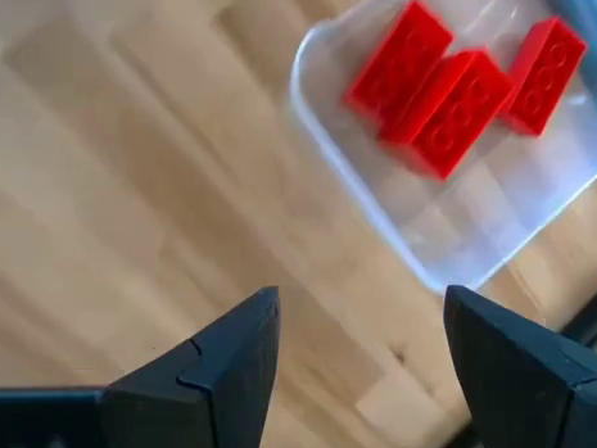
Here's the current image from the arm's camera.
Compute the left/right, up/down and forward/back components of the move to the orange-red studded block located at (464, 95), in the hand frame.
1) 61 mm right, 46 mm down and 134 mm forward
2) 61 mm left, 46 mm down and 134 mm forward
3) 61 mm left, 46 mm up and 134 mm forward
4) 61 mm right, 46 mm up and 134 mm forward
4
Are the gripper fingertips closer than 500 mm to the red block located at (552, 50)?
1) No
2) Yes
2
